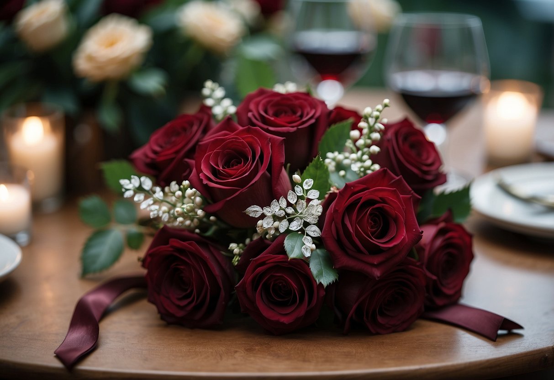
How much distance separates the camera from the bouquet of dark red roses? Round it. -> 25 in, roughly.
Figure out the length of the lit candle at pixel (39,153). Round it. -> I'd guess 3 in.
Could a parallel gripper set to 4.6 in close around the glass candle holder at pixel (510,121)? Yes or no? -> Yes.
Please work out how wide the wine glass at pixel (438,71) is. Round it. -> 4 in, roughly.
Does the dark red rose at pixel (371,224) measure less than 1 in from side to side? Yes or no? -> No.
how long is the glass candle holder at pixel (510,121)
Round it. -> That's around 4 in.
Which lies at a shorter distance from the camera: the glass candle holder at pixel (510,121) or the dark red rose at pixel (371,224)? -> The dark red rose, I think.
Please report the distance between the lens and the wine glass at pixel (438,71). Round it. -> The depth is 35 in.
